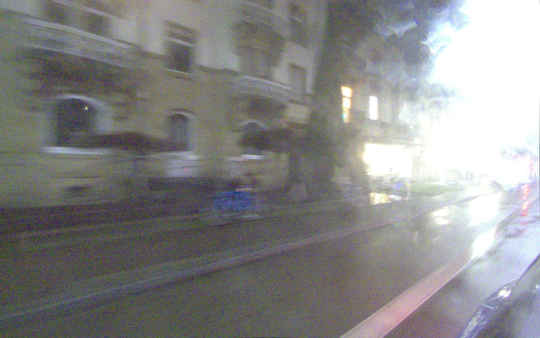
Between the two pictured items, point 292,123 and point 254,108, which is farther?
point 292,123

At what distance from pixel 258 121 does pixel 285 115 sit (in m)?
1.45

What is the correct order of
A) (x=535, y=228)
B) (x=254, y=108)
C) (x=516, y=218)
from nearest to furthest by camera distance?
(x=535, y=228) → (x=516, y=218) → (x=254, y=108)

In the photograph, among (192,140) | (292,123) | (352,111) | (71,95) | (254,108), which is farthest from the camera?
(352,111)

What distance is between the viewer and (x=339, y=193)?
10905 mm

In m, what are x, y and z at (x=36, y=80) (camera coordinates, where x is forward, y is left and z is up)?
(8.53, 7.03, 2.50)

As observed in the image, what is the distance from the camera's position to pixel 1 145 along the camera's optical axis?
858cm

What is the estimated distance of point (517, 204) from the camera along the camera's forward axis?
12.0 m

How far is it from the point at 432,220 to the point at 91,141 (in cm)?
993

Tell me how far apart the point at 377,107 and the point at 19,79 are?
2251cm

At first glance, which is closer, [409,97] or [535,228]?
[535,228]

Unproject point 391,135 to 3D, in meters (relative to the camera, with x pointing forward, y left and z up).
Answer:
(24.51, -11.03, 2.52)

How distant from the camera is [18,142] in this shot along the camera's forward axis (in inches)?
342

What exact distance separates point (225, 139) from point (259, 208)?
6.67 meters

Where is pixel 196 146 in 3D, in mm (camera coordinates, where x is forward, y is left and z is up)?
(12953, 3247, 841)

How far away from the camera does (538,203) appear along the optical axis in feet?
40.7

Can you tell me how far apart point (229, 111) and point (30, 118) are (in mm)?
7430

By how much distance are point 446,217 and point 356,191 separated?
2.84m

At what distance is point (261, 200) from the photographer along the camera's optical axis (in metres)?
8.90

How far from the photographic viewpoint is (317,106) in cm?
1066

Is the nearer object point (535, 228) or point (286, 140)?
point (535, 228)

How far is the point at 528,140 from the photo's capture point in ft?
188

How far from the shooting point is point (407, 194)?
1478 centimetres
